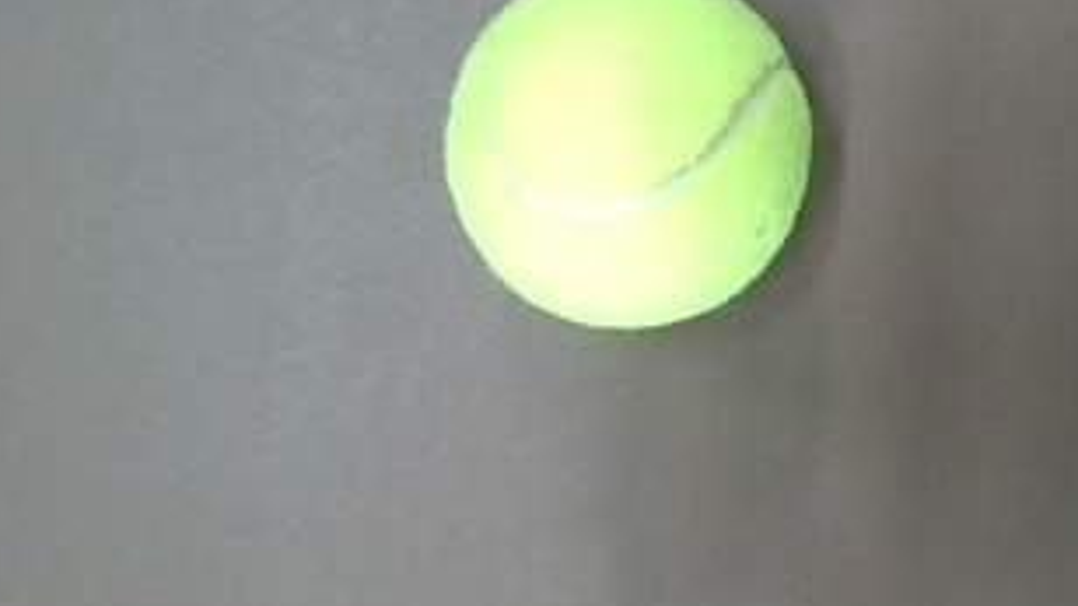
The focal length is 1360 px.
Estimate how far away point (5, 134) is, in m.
0.279
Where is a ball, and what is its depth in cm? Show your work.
Position in the image: (631, 148)
Edges: (449, 117), (808, 176)
Apparent size = √((808 − 449)² + (176 − 117)²) = 364 px
Actual size ≈ 6.2 cm
Distance = focal length × actual size / apparent size = 1360 × 6.2 / 364 = 23.2 cm
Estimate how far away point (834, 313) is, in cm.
28.2
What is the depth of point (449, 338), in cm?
28.3
